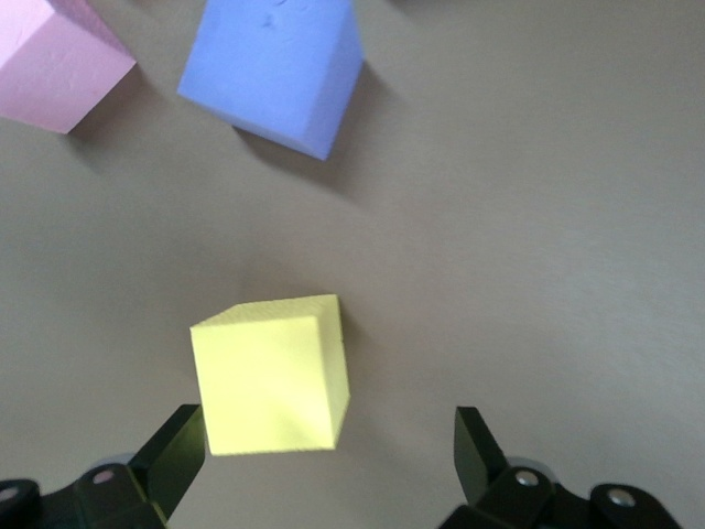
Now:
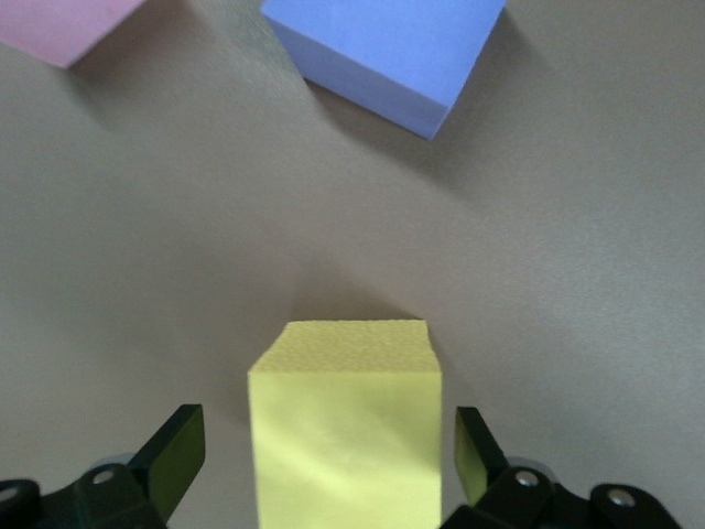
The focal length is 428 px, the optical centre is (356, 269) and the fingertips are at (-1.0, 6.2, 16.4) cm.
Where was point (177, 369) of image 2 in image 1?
[159, 349]
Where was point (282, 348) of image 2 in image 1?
[220, 316]
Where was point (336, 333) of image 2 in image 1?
[265, 306]
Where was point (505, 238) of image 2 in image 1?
[387, 228]
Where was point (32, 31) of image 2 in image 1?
[42, 113]
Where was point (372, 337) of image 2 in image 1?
[288, 305]
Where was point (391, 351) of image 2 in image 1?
[294, 309]
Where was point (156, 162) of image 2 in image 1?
[134, 194]
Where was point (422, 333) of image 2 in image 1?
[327, 300]
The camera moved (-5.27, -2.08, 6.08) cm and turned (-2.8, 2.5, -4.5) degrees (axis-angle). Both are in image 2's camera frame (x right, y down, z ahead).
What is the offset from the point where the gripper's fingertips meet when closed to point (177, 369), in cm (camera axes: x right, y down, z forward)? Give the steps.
Match in image 1: (159, 349)
Lens distortion: small
Without the rotation = (159, 349) rotated by (2.8, -2.5, 4.5) degrees = (132, 312)
Parallax in y = 312 - 369 = -57 px
Pixels from centre = 312 - 269 = 43 px
Depth = (focal length * move down - pixels from centre * move ahead) / parallax = (428 * (-2.08) - 43 * 6.08) / (-57) = (-890.24 - 261.44) / (-57) = -1151.68 / (-57) = 20.2 cm
Right of the camera = (x - centre x) * depth / focal length = (177 - 356) * 20.2 / 428 = -8.4 cm
Down from the camera = (y - centre y) * depth / focal length = (369 - 269) * 20.2 / 428 = 4.7 cm
From the fingertips = (right, down, depth) - fingertips = (-8.4, 4.7, 20.2) - (-1.0, 6.2, 16.4) = (-7.4, -1.5, 3.8) cm
Between the fingers? no
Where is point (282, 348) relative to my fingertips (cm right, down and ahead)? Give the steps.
Match in image 1: (220, 316)
Lens distortion: small
Without the rotation = (220, 316) rotated by (2.8, -2.5, 4.5) degrees = (197, 284)
Parallax in x = 197 - 282 = -85 px
Pixels from centre = 197 - 356 = -159 px
Depth = (focal length * move right - pixels from centre * move ahead) / parallax = (428 * (-5.27) - (-159) * 6.08) / (-85) = (-2255.56 - (-966.72)) / (-85) = -1288.84 / (-85) = 15.2 cm
Right of the camera = (x - centre x) * depth / focal length = (282 - 356) * 15.2 / 428 = -2.6 cm
Down from the camera = (y - centre y) * depth / focal length = (348 - 269) * 15.2 / 428 = 2.8 cm
From the fingertips = (right, down, depth) - fingertips = (-2.6, 2.8, 15.2) - (-1.0, 6.2, 16.4) = (-1.6, -3.4, -1.2) cm
Between the fingers? no
